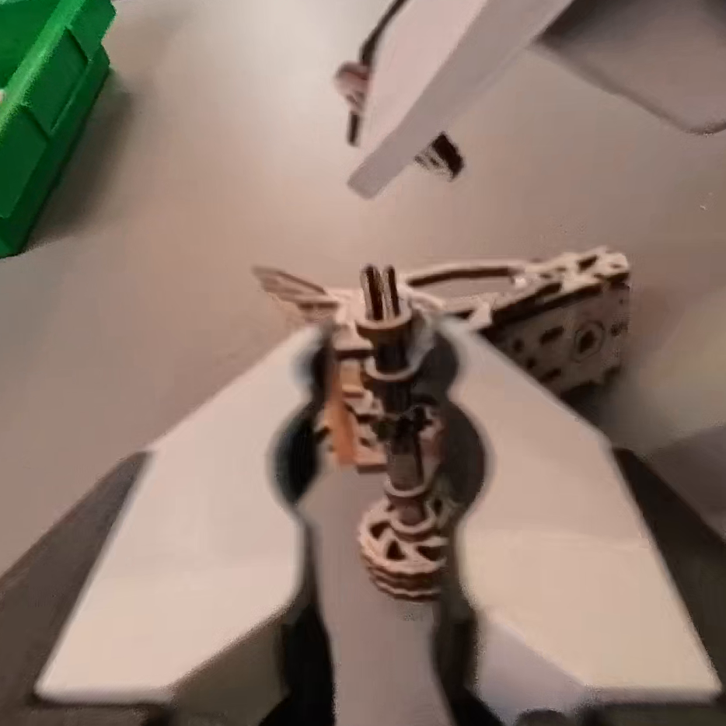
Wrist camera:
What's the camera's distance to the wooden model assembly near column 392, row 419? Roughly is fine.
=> About 14 cm from the camera.
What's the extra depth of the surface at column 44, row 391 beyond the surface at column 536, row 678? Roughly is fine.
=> Around 21 cm deeper.
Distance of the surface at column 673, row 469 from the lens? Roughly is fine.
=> It's 18 cm away.
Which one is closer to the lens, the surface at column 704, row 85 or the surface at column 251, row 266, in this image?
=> The surface at column 704, row 85 is closer.
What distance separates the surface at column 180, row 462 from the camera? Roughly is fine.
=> Roughly 9 cm.
